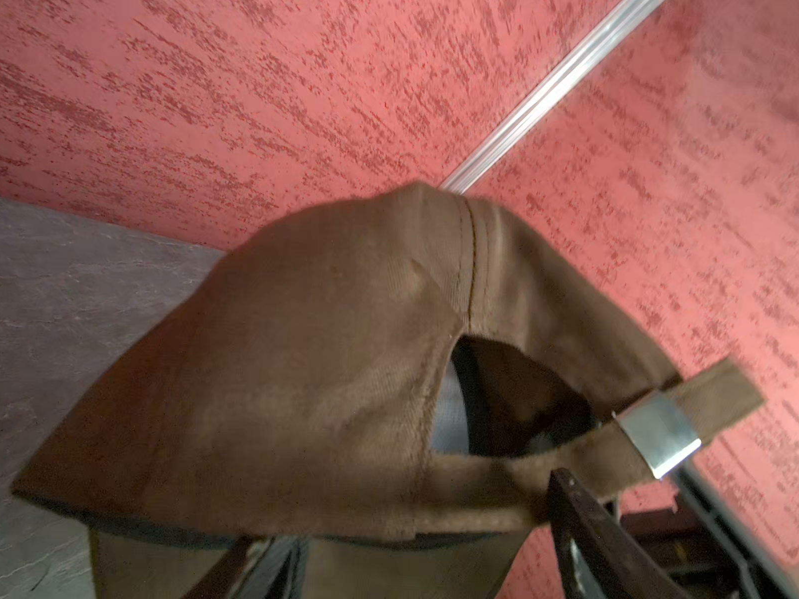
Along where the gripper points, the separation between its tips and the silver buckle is 15 millimeters.
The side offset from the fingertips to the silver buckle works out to 71 millimeters right.
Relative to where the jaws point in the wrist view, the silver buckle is 4 millimeters up.
